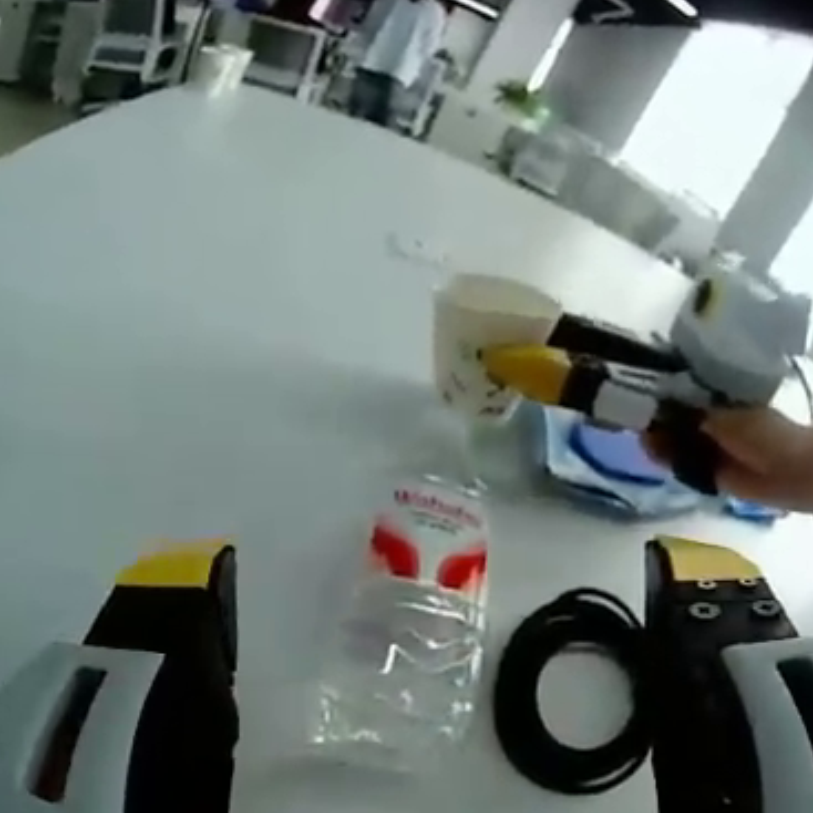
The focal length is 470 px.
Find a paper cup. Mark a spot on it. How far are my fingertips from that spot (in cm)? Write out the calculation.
Where the fingertips would meet: at (418, 531), depth ≈ 12.4 cm
Paper cup: at (481, 311), depth ≈ 24.6 cm
Ahead = object depth − fingertip depth = 24.6 − 12.4 = 12.2 cm
Right of the fingertips ≈ 3.1 cm
Down from the fingertips ≈ -7.1 cm
Distance = √(ahead² + right² + down²) = √(12.2² + 3.1² + (-7.1)²) = 14.5 cm
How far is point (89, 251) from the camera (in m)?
0.28
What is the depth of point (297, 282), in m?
0.36
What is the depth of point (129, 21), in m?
1.69
